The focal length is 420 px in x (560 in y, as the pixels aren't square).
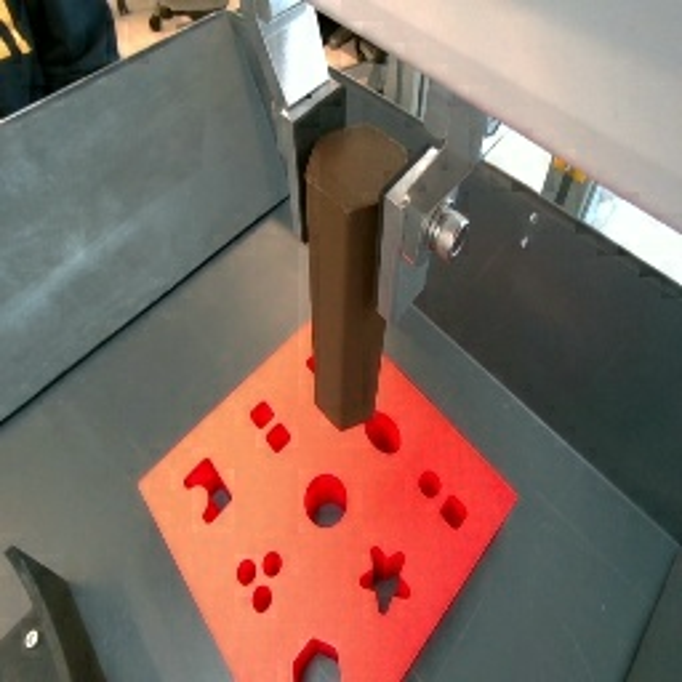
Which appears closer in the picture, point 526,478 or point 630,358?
point 630,358

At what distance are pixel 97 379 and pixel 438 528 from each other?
38.8 cm

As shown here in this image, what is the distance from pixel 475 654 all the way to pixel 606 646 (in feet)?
0.345

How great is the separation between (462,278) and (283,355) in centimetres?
19.3

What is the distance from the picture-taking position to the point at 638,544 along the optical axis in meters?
0.366

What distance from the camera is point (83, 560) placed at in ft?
1.238

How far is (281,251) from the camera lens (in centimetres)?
55.7

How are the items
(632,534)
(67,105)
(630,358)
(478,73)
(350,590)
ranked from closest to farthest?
(478,73) → (350,590) → (630,358) → (632,534) → (67,105)

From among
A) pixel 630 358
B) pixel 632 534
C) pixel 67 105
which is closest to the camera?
pixel 630 358

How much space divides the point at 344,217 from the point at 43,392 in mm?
485

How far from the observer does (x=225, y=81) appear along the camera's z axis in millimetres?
560

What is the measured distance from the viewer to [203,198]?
549 millimetres

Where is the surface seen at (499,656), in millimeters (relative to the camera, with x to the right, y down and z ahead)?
(133, 190, 331)

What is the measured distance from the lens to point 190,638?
0.345 m

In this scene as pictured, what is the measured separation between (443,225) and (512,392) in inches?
14.82

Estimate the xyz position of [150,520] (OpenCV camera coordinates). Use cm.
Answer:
(-17.4, 12.9, 39.3)

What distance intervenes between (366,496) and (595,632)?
204 millimetres

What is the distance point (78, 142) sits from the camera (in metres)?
0.477

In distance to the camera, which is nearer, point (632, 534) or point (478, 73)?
point (478, 73)

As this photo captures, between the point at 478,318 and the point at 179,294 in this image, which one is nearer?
the point at 478,318

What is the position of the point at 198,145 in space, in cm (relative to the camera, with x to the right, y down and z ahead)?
(-17.7, -19.3, 54.4)

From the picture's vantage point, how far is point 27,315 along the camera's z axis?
456mm

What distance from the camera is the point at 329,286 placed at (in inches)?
5.58
